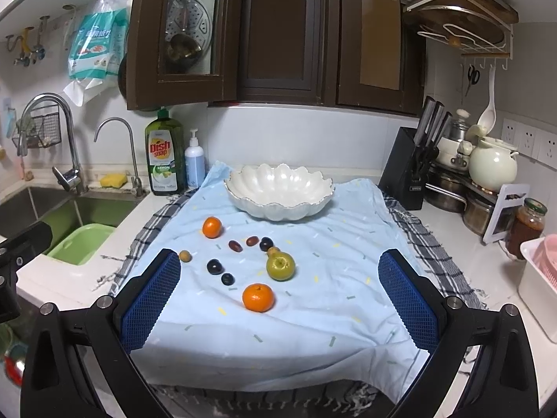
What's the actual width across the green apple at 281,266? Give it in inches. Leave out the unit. 2
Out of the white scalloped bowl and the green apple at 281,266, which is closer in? green apple
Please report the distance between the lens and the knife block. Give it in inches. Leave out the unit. 25
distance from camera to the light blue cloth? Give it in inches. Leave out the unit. 11
